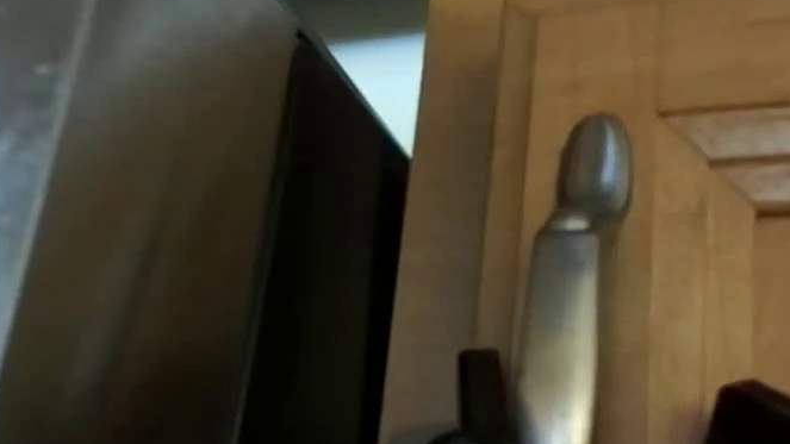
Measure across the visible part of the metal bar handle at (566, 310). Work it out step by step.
Actual span ≈ 1.3 cm
Endpoints: (525, 304), (600, 315)
Span in pixels = √((600 - 525)² + (315 - 304)²) = 76 px
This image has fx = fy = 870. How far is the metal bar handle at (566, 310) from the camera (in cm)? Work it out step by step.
Depth = focal length · actual span / span in pixels = 870 · 1.3 / 76 = 14.9 cm
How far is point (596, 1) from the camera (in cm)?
19.4
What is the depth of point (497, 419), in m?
0.138
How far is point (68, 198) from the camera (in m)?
0.122
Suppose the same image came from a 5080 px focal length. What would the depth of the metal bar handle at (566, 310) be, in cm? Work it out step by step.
Depth = focal length · actual span / span in pixels = 5080 · 1.3 / 76 = 86.9 cm
